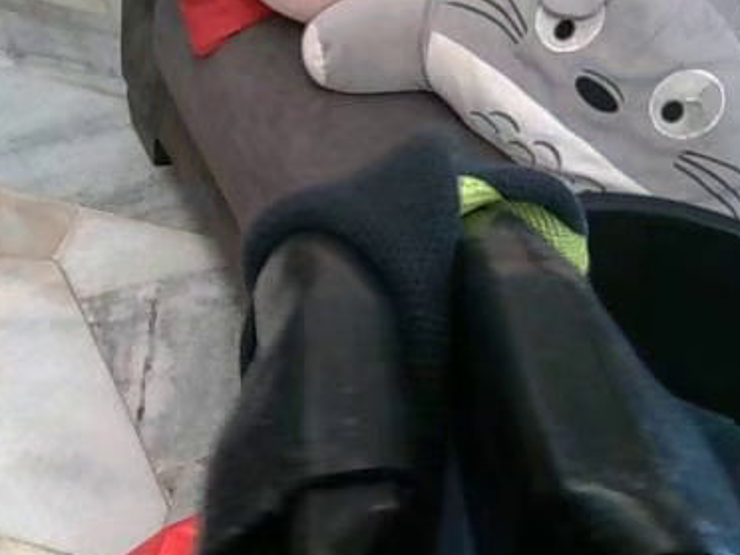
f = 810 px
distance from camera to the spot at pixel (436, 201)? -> 81 millimeters
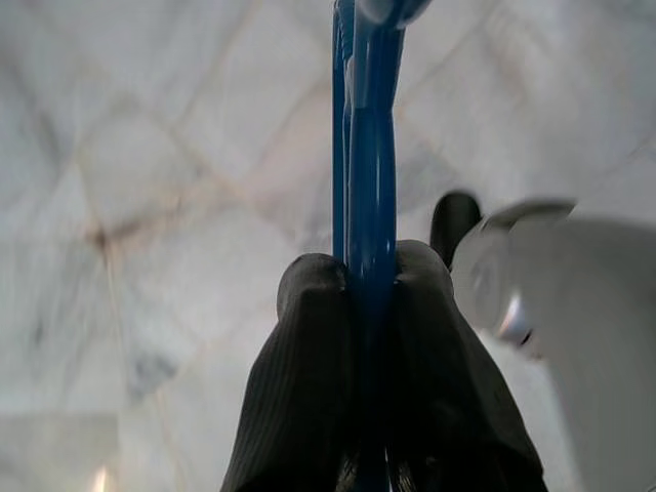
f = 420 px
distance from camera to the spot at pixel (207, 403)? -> 710 millimeters
